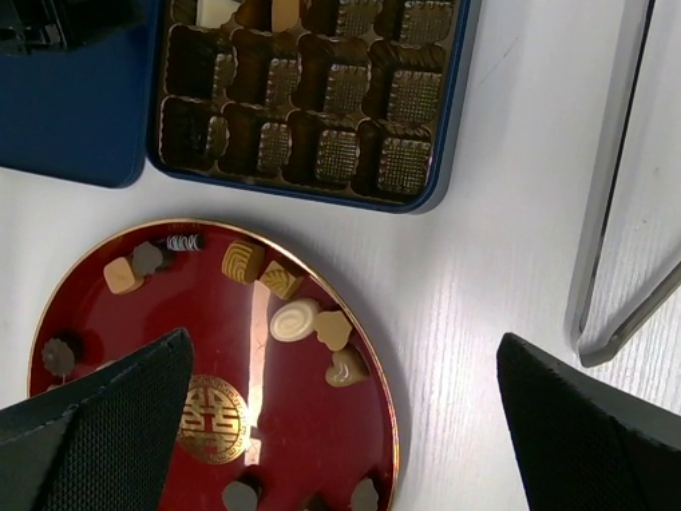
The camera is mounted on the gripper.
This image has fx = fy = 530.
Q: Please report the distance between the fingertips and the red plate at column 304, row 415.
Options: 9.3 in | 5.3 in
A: 9.3 in
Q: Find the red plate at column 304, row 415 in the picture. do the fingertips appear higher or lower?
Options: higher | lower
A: higher
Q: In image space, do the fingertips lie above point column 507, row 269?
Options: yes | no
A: no
